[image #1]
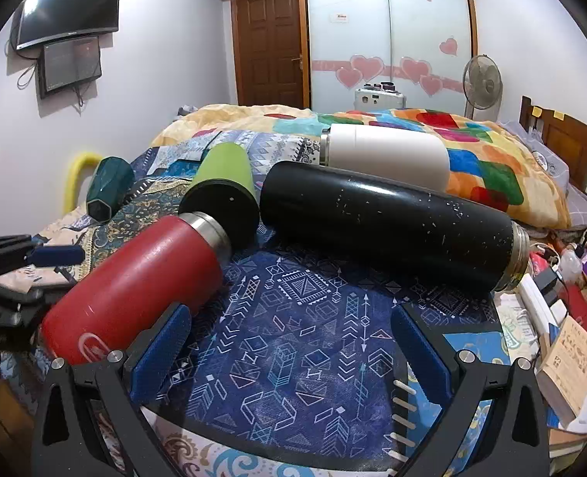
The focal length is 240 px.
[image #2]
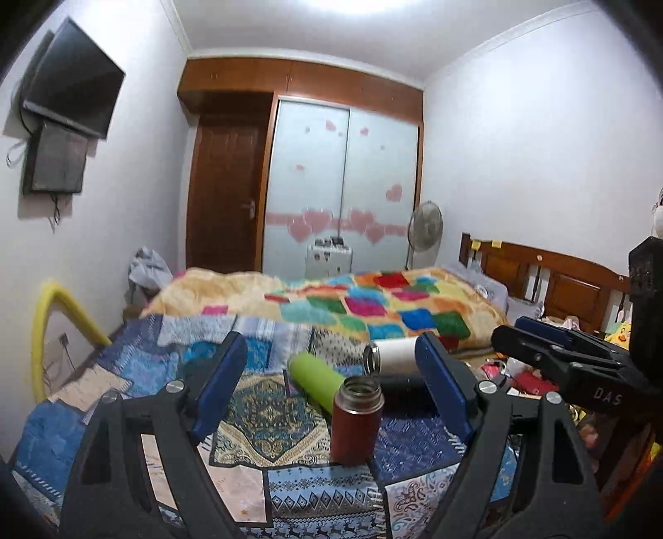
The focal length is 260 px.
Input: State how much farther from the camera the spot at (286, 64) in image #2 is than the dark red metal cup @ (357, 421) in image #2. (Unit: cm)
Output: Roughly 165.8 cm
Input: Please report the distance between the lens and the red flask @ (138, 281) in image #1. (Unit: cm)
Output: Roughly 9.8 cm
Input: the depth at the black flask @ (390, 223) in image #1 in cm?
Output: Roughly 14.2 cm
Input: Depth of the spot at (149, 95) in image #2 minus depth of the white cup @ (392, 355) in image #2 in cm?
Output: Roughly 77.4 cm
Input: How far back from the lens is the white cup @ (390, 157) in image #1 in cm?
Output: Roughly 21.0 cm
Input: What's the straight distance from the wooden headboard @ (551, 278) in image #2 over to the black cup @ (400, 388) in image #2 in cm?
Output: Roughly 126.8 cm
